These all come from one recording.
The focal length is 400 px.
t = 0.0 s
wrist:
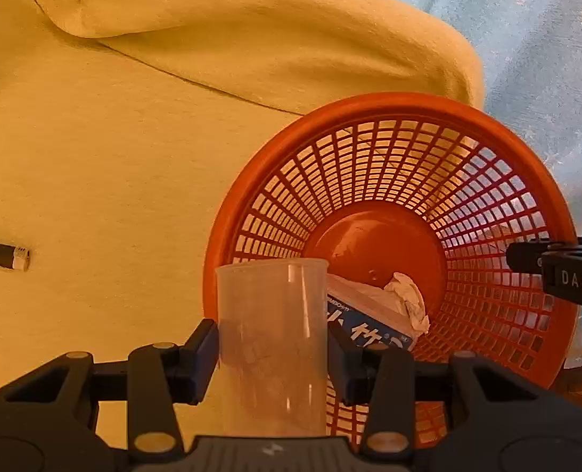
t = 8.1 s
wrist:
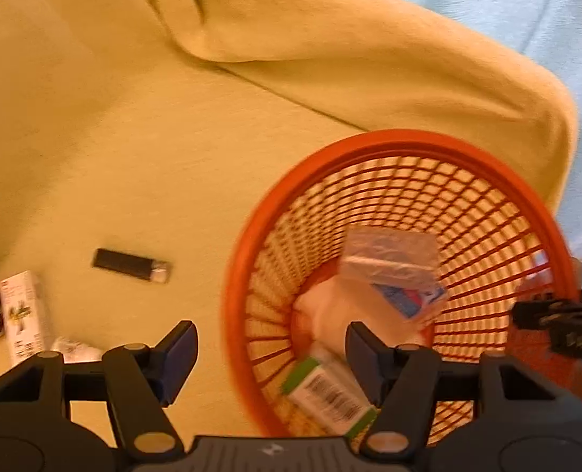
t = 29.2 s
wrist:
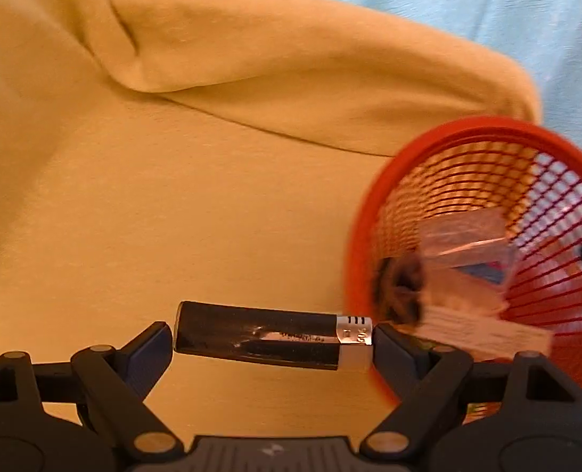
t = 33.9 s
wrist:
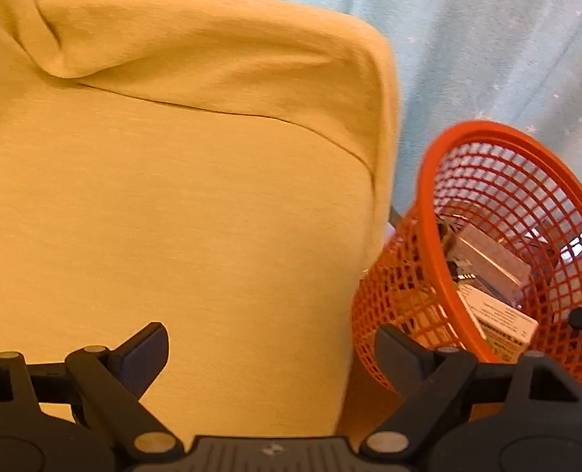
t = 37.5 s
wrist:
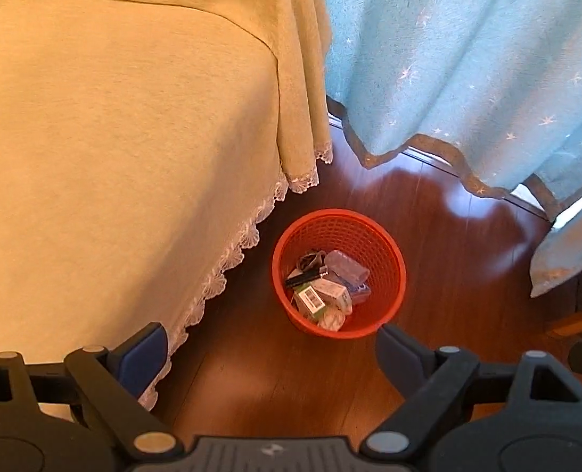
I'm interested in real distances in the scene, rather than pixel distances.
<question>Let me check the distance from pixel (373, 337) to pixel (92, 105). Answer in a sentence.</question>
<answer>The real-world distance between pixel (373, 337) and pixel (92, 105) is approximately 61.8cm.</answer>
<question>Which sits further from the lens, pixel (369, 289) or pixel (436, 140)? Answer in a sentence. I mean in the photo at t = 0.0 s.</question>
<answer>Seen from the camera, of pixel (436, 140) and pixel (369, 289) the further one is pixel (369, 289).</answer>
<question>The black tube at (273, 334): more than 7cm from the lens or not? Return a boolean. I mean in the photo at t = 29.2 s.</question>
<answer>True</answer>
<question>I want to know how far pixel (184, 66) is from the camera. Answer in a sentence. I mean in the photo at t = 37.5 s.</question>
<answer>The range from the camera to pixel (184, 66) is 44.3cm.</answer>
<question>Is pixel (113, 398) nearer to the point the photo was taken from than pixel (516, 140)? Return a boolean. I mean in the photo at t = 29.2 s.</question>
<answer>True</answer>
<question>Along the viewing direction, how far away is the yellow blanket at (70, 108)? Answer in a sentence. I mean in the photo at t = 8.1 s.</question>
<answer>The yellow blanket at (70, 108) is at a depth of 38.2cm.</answer>
